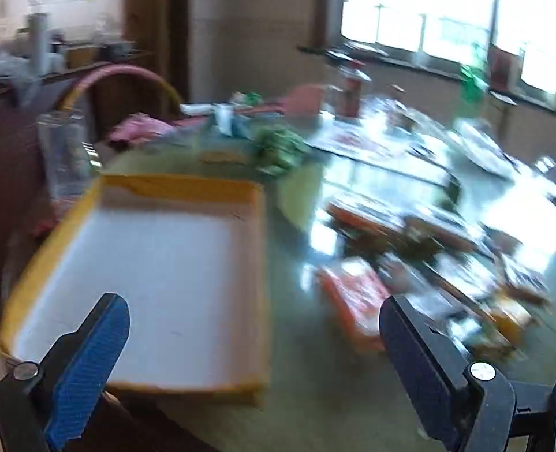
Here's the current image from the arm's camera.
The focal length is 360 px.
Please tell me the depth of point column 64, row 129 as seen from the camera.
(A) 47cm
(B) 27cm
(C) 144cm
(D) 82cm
(A) 47cm

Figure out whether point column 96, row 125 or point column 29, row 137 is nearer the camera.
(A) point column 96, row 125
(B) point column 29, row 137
(B) point column 29, row 137

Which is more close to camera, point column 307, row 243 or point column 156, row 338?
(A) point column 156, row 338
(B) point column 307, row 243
(A) point column 156, row 338

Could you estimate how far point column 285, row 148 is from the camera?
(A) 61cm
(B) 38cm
(A) 61cm

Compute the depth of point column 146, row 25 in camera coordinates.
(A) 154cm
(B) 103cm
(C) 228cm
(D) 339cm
(A) 154cm

